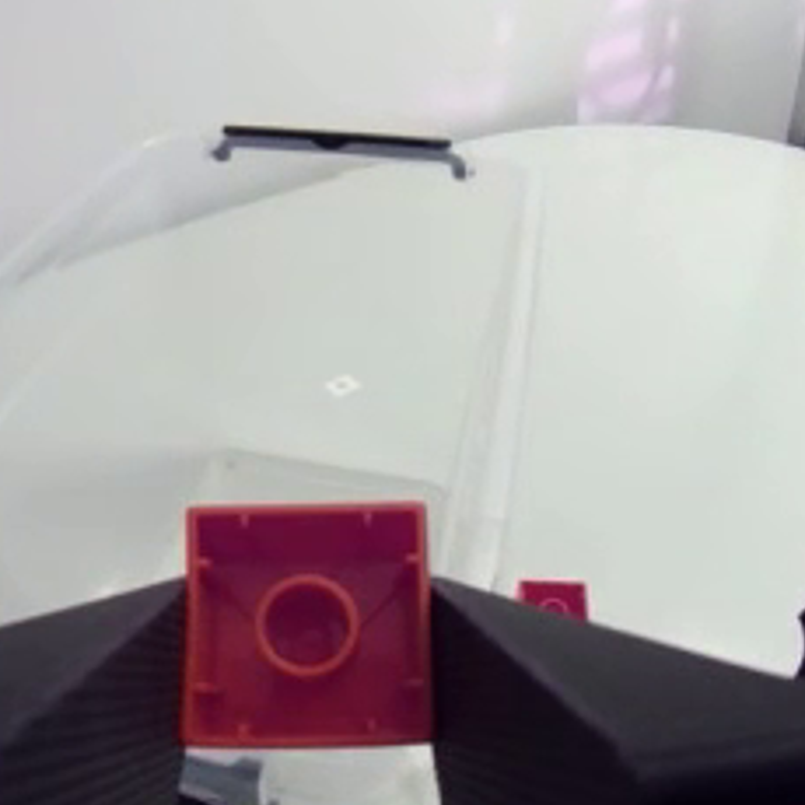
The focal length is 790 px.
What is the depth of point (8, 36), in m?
0.52
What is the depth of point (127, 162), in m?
0.34
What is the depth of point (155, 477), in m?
0.38
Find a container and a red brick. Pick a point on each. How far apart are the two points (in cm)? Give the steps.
Container: at (271, 306), depth ≈ 39.6 cm
Red brick: at (309, 631), depth ≈ 10.0 cm
Offset across the image ≈ 7.4 cm
Depth offset = 39.6 − 10.0 = 29.6 cm
Total distance = √(offset across the image² + depth offset²) = √(7.4² + 29.6²) = 30.5 cm
